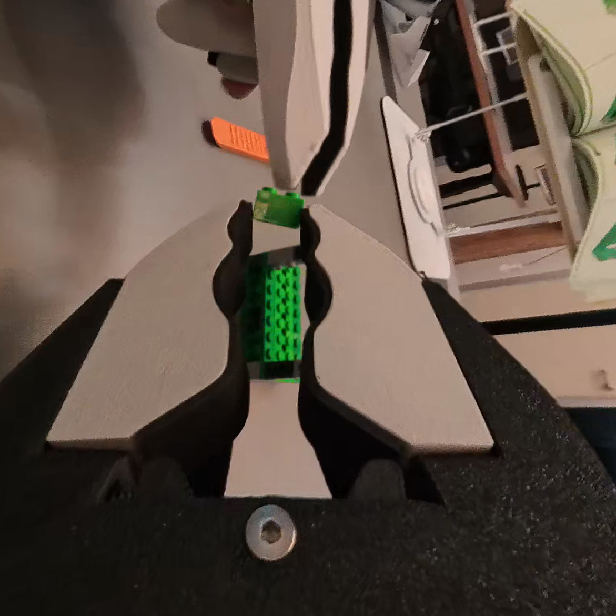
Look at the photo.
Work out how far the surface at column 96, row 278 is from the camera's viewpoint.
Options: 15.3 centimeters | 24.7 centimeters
15.3 centimeters
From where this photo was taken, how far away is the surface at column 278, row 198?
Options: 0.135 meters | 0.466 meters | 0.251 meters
0.135 meters
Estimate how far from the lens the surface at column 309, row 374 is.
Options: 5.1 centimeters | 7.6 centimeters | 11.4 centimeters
7.6 centimeters
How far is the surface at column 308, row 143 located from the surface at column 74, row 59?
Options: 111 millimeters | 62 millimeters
111 millimeters
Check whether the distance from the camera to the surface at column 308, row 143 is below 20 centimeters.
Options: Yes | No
Yes
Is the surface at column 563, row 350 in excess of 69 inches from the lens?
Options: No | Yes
Yes
